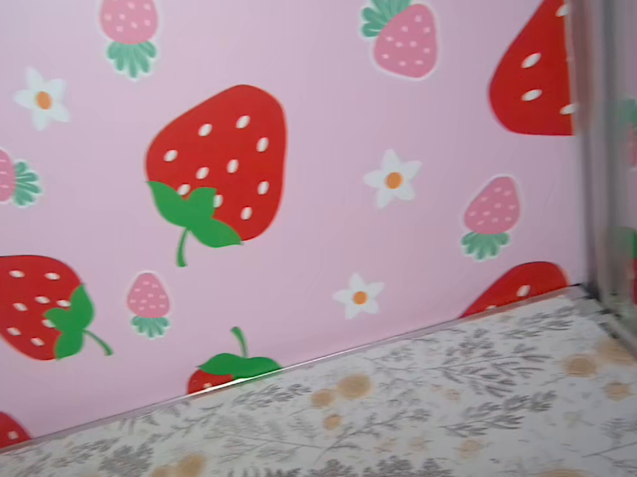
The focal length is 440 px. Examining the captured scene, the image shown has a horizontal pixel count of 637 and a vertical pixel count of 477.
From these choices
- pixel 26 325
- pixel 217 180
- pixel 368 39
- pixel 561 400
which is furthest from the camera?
pixel 26 325

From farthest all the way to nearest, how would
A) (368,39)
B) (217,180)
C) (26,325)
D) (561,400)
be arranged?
1. (26,325)
2. (217,180)
3. (368,39)
4. (561,400)

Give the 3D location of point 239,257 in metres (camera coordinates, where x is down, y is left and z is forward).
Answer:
(0.025, 0.106, 0.563)

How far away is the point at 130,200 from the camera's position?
0.522 metres

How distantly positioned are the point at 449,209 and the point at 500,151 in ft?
0.254

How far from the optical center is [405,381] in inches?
20.73

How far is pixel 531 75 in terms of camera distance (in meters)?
0.524

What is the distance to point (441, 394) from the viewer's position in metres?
0.498

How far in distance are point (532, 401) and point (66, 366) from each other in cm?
59.6

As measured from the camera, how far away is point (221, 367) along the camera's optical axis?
2.030ft

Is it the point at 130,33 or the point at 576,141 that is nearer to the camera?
the point at 130,33

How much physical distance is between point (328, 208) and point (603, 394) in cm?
31.4

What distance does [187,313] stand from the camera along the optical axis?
58.5 centimetres

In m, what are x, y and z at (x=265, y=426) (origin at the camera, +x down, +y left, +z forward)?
(0.214, 0.067, 0.517)

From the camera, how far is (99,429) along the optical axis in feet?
1.928

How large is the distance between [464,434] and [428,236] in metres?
0.221

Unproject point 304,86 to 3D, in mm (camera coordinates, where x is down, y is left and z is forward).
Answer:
(-153, 21, 501)

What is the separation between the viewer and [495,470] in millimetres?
409

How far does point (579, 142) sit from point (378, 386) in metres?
0.330

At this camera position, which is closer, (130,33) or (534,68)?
(130,33)

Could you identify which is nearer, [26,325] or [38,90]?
[38,90]

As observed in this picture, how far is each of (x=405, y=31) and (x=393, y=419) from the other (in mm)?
379

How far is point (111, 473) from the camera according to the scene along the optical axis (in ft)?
1.665
